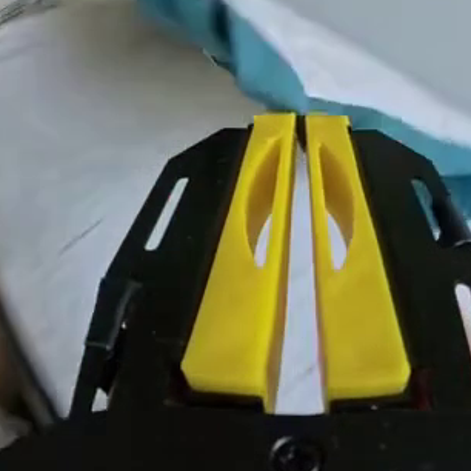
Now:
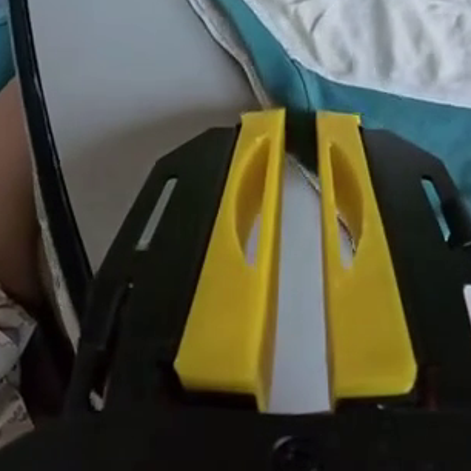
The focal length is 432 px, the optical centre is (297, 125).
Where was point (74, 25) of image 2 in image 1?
[21, 206]
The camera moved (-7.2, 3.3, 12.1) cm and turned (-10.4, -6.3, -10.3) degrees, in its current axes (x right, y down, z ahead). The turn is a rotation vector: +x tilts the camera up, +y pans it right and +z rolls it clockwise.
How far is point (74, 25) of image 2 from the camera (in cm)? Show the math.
In image 1: (21, 206)
Lens distortion: too large to triangulate
Depth ≈ 27.2 cm
